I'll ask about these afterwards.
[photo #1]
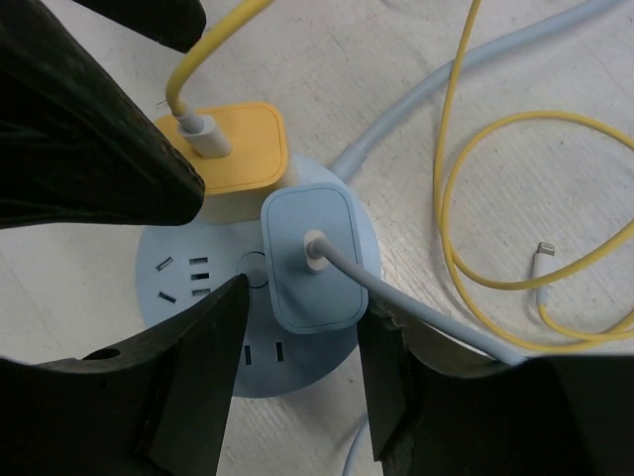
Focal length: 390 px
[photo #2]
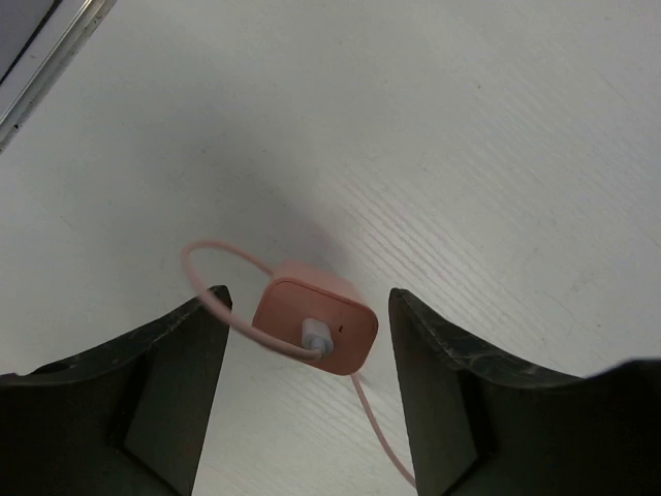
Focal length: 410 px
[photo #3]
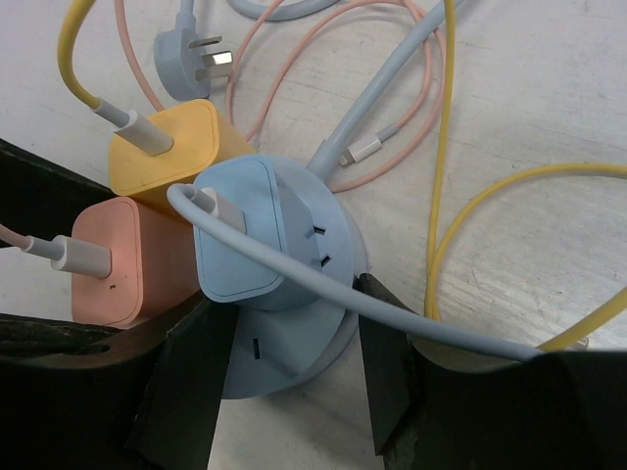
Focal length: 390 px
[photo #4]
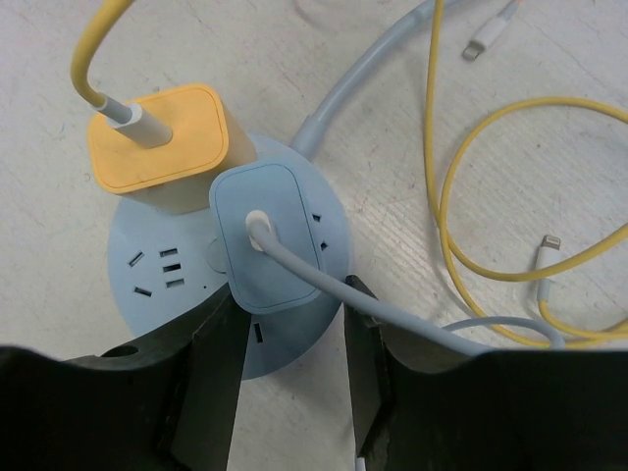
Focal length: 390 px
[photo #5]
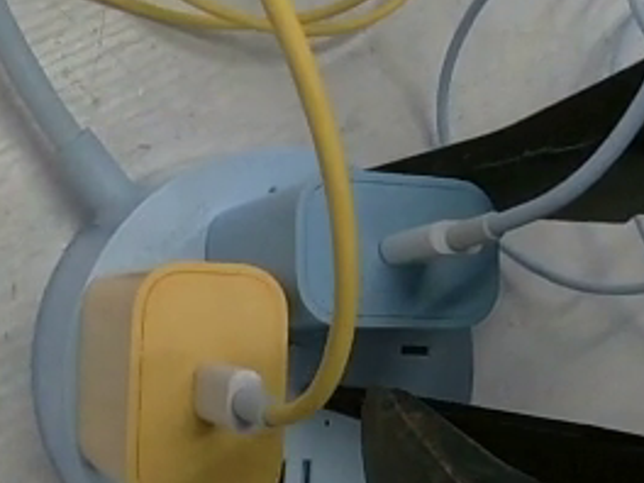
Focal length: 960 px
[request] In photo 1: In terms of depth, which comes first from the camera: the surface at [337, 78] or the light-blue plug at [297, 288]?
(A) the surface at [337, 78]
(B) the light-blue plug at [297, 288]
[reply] B
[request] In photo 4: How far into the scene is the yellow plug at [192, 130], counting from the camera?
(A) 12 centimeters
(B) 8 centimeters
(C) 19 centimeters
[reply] A
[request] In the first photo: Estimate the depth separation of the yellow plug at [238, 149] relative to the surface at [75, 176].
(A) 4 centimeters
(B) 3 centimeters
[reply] A
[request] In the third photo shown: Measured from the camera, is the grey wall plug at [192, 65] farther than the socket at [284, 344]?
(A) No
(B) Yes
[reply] B
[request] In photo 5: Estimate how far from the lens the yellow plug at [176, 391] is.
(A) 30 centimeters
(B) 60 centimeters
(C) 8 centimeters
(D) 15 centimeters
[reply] D
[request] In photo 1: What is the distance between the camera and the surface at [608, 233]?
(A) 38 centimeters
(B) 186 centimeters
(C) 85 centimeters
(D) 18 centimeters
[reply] D
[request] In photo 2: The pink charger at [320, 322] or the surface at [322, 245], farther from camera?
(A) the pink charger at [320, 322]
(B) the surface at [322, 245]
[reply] B
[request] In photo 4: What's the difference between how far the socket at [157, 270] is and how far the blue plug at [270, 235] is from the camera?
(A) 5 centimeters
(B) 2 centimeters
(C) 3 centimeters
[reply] A
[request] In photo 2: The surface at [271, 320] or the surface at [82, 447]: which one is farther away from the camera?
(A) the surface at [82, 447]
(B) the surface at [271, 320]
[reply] B
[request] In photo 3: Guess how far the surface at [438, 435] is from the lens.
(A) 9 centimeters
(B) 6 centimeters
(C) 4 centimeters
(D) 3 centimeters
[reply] B
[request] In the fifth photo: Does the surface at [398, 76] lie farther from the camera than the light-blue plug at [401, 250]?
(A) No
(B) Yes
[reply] B
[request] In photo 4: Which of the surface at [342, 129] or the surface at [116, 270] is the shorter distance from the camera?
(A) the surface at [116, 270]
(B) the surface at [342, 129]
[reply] A
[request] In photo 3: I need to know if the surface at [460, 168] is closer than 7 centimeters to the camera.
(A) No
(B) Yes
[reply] A
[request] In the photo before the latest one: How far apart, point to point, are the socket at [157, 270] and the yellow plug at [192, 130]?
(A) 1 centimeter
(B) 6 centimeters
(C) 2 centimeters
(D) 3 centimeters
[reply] B
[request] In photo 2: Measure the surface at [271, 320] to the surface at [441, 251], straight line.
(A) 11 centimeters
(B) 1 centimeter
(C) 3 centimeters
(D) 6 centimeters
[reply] A
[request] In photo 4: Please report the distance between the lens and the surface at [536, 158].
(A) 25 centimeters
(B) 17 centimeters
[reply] B
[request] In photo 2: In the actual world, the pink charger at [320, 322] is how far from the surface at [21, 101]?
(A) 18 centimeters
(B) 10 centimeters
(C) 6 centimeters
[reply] A
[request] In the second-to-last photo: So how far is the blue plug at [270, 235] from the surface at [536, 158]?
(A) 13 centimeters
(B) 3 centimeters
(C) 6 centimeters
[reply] A
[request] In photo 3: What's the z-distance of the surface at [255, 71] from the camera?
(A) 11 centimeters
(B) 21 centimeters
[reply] B
